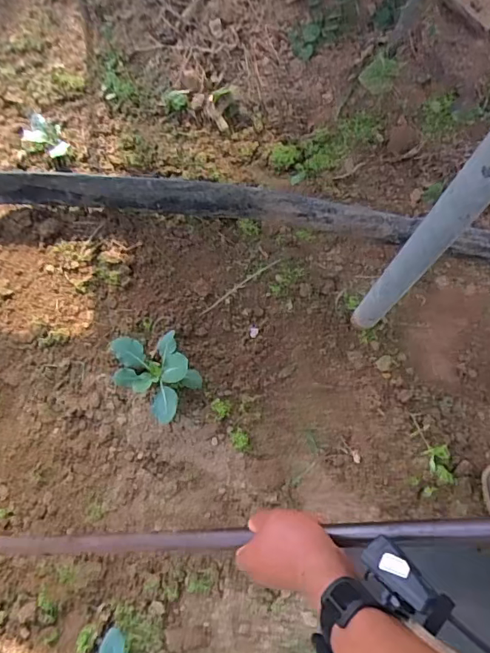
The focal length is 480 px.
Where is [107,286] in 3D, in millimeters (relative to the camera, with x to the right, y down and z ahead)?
(-349, -101, 1221)

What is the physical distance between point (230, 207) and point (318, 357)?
17.46 inches

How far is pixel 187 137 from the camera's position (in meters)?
1.351

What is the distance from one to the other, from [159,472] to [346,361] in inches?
20.20

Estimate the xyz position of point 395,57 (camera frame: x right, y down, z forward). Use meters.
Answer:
(0.419, -0.748, 1.339)

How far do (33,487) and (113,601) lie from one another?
11.60 inches

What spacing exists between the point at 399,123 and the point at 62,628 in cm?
148.5

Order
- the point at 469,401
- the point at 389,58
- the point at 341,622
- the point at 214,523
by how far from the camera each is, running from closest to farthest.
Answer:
the point at 341,622, the point at 214,523, the point at 469,401, the point at 389,58

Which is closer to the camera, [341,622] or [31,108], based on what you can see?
[341,622]

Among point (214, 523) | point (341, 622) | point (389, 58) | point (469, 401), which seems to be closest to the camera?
point (341, 622)

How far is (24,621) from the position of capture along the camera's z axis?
3.211 feet

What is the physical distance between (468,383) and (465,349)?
0.086 metres

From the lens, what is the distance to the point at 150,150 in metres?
1.352

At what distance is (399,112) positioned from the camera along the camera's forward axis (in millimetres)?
1361

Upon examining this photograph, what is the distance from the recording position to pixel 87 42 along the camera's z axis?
1449mm

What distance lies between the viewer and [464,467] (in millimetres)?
1083

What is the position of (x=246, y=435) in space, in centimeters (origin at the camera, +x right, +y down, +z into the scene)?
(0.3, 24.9, 110.0)

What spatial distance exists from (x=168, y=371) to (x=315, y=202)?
541 mm

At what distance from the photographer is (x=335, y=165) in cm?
134.5

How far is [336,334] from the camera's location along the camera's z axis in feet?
3.922

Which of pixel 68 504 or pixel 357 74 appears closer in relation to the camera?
pixel 68 504

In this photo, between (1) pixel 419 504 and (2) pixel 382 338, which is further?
(2) pixel 382 338

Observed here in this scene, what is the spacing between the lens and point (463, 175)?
64.4 centimetres
